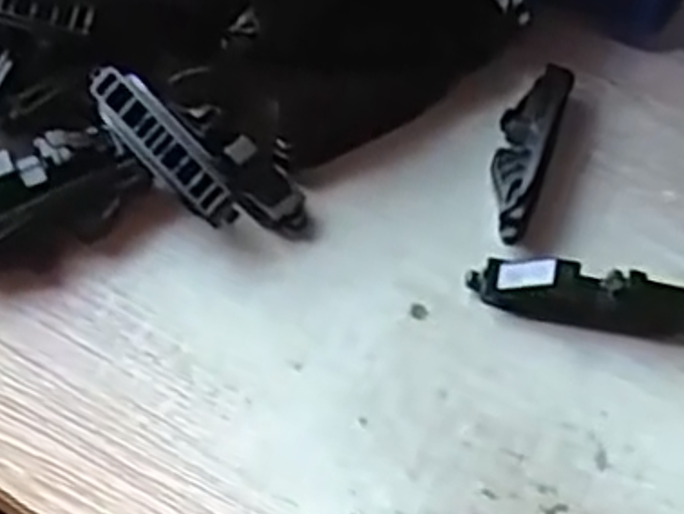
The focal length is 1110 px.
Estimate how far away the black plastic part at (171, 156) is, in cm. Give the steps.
Edges: (92, 76), (235, 212)
Real span ≈ 7.4 cm
Apparent span = sqrt((235 - 92)^2 + (212 - 76)^2) = 197 px
Depth = focal length * real span / apparent span = 1110 * 7.4 / 197 = 41.7 cm
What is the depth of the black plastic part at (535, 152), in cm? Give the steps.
Edges: (555, 63), (501, 241)
Real span ≈ 7.1 cm
Apparent span = sqrt((555 - 501)^2 + (241 - 63)^2) = 186 px
Depth = focal length * real span / apparent span = 1110 * 7.1 / 186 = 42.4 cm
